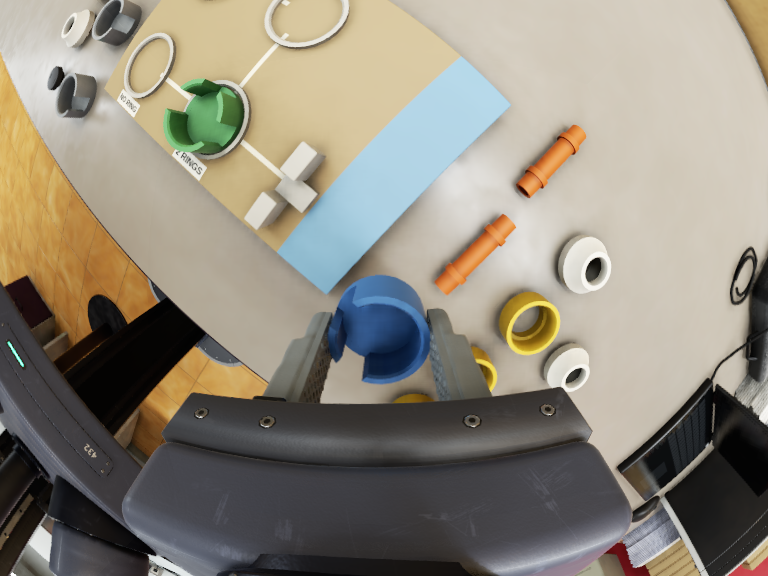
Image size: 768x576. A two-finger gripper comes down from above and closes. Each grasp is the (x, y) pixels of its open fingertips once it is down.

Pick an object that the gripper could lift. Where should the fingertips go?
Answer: [[560, 298], [593, 223]]

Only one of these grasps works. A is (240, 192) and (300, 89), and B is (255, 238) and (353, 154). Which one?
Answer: B

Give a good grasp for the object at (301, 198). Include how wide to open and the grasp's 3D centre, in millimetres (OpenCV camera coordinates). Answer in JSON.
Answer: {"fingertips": [[269, 169], [324, 214]], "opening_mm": 49, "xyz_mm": [-57, -63, 184]}

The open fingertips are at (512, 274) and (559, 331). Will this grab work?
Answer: Yes

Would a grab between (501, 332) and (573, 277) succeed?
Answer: No

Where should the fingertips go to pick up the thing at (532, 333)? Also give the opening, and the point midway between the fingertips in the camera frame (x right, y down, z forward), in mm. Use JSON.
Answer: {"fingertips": [[495, 344], [553, 289]], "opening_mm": 71, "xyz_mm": [122, 26, 241]}

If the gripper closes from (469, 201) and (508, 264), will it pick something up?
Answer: Yes

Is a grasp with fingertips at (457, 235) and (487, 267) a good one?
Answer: Yes

